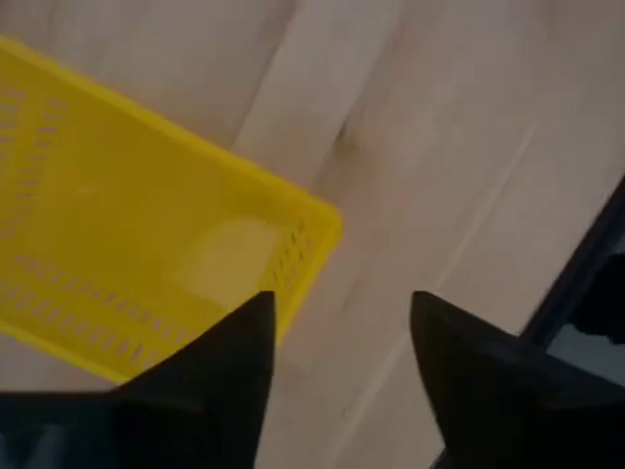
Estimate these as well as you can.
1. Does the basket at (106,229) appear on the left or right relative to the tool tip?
left
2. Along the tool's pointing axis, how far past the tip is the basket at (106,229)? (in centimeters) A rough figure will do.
11
